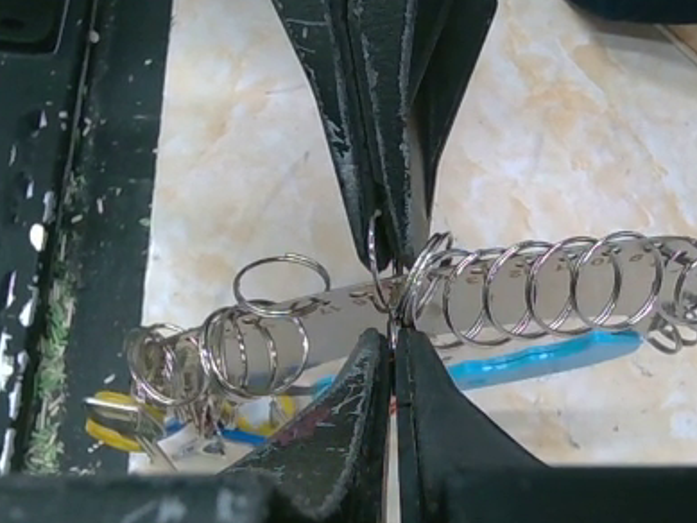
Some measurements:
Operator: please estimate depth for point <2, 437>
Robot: 277 millimetres
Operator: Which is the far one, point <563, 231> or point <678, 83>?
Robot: point <678, 83>
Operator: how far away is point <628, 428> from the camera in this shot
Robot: 312 millimetres
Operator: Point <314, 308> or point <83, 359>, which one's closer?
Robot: point <314, 308>
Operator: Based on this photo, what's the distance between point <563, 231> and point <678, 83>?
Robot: 142 millimetres
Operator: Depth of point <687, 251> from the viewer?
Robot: 152 millimetres
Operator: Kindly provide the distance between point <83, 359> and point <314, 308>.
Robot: 184 millimetres
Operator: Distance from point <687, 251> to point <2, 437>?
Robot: 250 millimetres
